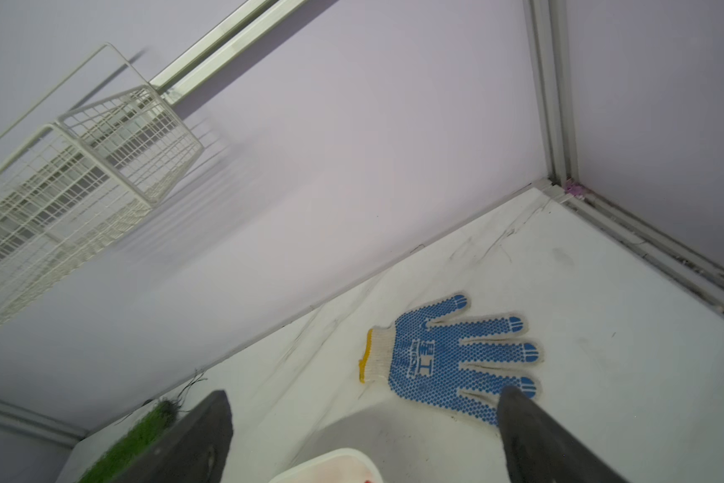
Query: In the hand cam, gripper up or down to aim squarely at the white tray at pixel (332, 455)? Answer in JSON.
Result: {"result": "down"}
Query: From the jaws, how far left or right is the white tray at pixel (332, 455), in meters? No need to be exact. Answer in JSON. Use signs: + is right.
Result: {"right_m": -0.03}
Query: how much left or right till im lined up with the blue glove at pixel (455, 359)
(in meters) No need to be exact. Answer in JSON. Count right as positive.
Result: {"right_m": 0.12}
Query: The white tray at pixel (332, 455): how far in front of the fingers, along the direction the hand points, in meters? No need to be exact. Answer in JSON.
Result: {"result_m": 0.10}
